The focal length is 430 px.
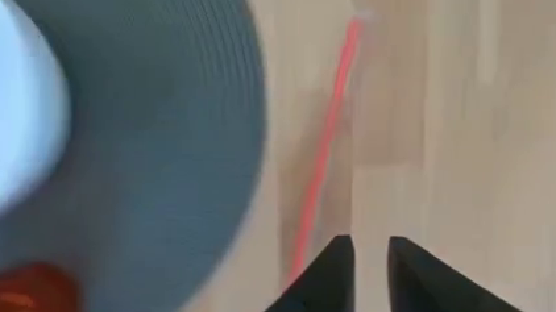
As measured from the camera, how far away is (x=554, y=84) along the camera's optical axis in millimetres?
292

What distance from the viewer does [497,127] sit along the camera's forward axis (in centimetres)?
29.3

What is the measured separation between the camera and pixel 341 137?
299 millimetres

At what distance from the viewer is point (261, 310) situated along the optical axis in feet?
0.975

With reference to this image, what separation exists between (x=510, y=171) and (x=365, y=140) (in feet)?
0.353

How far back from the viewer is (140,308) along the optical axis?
30.1 centimetres

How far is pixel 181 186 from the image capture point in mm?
303

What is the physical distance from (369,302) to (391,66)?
16.7 cm

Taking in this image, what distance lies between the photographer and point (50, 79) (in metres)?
0.282

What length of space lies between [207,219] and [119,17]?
0.149 meters

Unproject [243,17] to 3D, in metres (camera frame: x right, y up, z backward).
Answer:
(-0.023, 0.095, -0.305)

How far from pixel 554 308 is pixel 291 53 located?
10.40 inches

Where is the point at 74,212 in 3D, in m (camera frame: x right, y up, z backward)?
(-0.138, -0.039, -0.305)

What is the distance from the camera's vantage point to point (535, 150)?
291 millimetres

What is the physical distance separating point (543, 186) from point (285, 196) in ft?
0.612

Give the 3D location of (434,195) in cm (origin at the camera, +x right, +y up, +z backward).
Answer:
(11.1, -2.8, -29.4)

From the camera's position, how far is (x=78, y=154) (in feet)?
1.007

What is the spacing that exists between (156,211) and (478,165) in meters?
0.229
